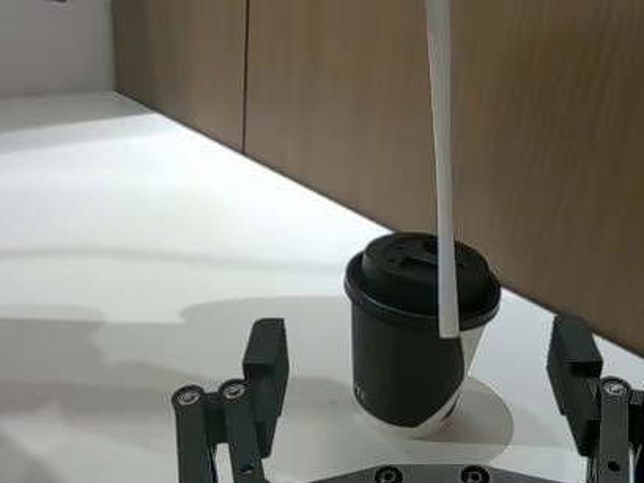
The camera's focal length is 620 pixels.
Question: Which object lies further away from the lens, the spot at pixel (418, 428) or the spot at pixel (66, 77)?
Answer: The spot at pixel (66, 77)

Question: How far does the camera sit from the spot at pixel (643, 247)? (in inches)
Answer: Approximately 17.4 inches

Question: How much farther off is the spot at pixel (43, 137) than the spot at pixel (290, 406)? (in inches)
Answer: Approximately 18.1 inches

Question: Identify the one closer to the camera: the spot at pixel (98, 128) or the spot at pixel (435, 225).
Answer: The spot at pixel (435, 225)

Question: Give me the direct distance from the spot at pixel (290, 406) to the spot at pixel (66, 77). (in inches)
Answer: Approximately 37.1 inches

Question: Roughly how far is the spot at pixel (418, 428) from the spot at pixel (643, 247) in the actual scene? (in inches)
Answer: Approximately 8.9 inches

